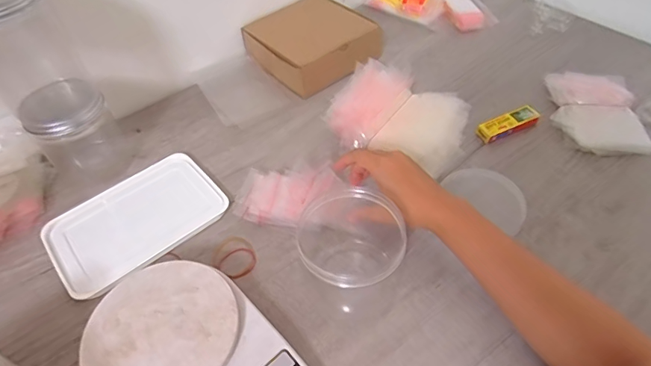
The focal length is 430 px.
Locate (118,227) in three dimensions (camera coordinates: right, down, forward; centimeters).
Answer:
(-24.6, 5.3, 51.4)

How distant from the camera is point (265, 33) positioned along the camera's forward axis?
68.8 centimetres

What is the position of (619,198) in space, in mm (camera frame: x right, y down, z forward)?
(353, 18, 520)

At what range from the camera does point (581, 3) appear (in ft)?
2.684

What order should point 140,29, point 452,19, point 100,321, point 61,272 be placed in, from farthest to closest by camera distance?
point 452,19 > point 140,29 > point 61,272 > point 100,321

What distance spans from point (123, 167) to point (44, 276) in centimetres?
16.6

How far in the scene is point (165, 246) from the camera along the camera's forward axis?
0.490 meters

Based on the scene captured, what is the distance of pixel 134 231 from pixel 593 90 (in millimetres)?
650

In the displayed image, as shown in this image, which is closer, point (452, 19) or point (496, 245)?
point (496, 245)

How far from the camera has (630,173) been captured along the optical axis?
1.777 ft

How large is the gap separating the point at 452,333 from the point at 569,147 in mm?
317

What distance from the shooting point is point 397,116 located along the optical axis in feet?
1.933

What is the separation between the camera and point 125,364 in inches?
14.56

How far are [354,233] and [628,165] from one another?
36.5 cm

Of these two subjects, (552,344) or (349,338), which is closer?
(552,344)

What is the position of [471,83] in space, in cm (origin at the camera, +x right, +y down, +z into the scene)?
(22.5, -15.4, 66.8)

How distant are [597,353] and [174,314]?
353 millimetres

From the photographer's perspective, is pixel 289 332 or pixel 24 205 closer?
pixel 289 332

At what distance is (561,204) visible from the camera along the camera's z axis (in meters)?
0.511

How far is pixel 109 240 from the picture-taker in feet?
1.648

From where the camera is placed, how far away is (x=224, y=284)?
1.374 feet

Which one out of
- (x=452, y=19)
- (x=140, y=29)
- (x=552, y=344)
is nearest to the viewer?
(x=552, y=344)
